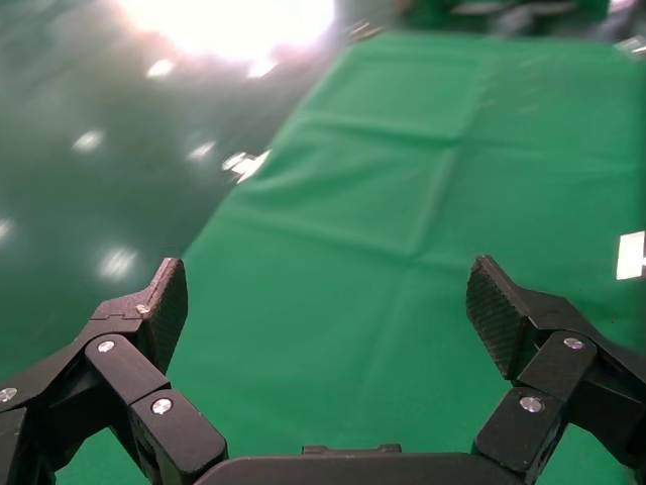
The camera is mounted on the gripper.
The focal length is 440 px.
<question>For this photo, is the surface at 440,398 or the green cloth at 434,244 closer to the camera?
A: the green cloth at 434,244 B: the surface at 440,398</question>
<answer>B</answer>
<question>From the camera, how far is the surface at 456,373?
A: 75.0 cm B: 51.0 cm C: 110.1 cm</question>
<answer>B</answer>
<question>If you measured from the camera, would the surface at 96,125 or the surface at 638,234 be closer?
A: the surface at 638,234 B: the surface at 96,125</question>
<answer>A</answer>
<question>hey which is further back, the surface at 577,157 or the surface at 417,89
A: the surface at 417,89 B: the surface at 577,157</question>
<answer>A</answer>
